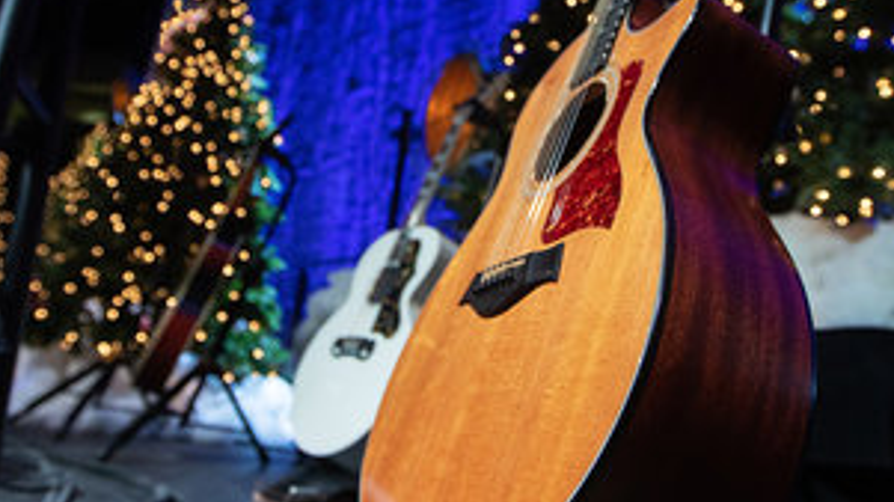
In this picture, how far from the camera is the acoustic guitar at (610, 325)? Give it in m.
The depth is 0.712 m.

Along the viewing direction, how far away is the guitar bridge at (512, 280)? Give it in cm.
Maybe 86.0 cm.

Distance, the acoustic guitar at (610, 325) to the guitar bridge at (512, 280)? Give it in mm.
About 168 mm, straight-line.

